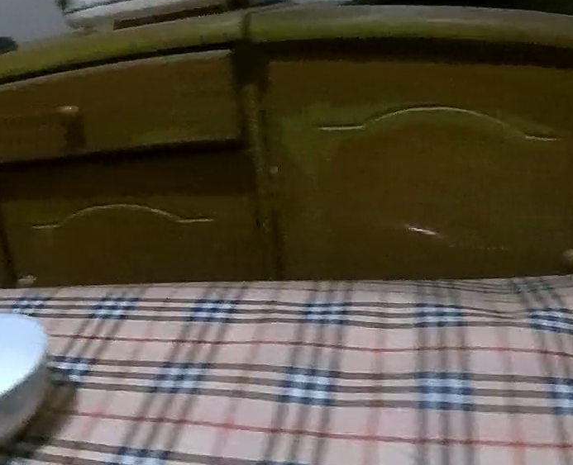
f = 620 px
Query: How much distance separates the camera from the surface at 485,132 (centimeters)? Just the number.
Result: 62.7
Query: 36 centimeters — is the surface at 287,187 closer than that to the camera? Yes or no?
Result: No
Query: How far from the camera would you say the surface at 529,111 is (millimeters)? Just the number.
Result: 607
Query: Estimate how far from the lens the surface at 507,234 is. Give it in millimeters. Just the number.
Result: 660
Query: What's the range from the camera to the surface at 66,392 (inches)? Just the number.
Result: 17.7
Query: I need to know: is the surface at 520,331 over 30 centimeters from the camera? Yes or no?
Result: Yes
